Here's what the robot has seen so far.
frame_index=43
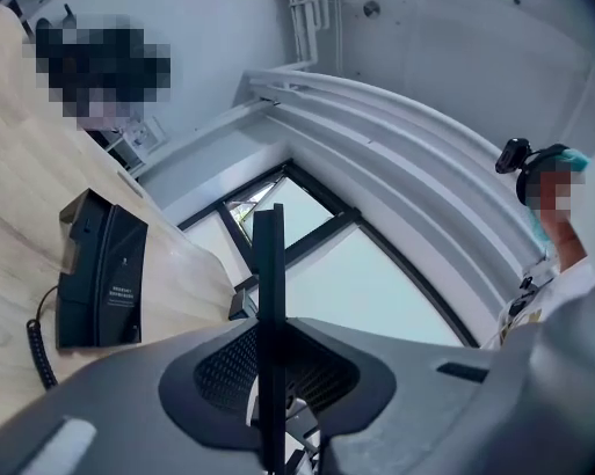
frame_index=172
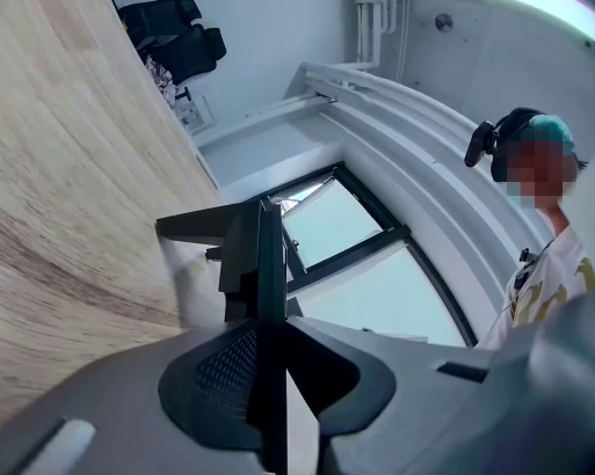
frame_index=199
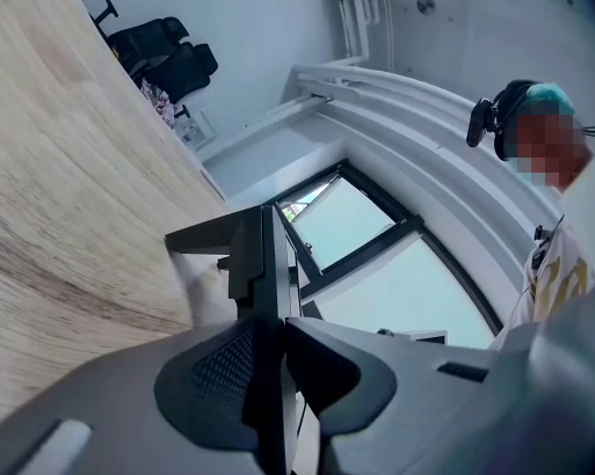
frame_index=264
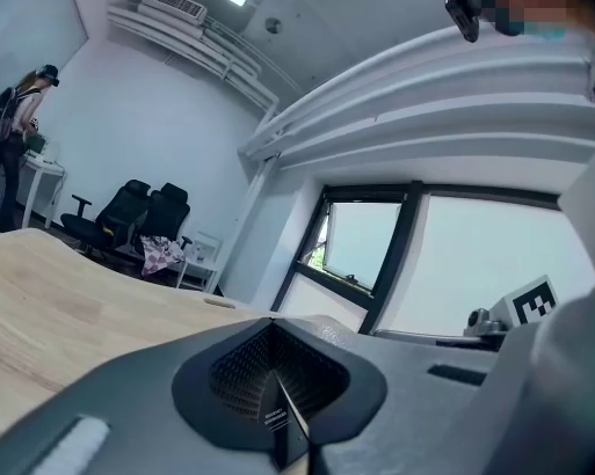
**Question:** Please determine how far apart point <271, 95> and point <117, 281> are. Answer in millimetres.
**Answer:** 2611

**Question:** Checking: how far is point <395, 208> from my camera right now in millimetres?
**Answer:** 1297

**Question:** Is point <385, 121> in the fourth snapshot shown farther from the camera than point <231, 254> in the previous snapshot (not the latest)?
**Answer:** yes

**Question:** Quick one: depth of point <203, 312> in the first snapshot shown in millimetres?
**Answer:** 456

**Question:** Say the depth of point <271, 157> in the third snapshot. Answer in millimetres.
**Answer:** 1637

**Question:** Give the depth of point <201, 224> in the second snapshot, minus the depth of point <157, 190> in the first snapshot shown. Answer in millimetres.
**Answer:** -1379

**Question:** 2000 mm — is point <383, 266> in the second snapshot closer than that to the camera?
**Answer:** yes

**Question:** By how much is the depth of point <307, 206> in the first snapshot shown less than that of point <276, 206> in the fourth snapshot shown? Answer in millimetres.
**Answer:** 271

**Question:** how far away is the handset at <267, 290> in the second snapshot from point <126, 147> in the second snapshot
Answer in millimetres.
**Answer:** 179

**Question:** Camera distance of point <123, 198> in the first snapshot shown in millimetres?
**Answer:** 334

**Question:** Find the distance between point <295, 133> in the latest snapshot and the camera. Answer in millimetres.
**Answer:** 1503

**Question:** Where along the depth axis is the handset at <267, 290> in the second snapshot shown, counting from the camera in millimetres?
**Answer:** 98

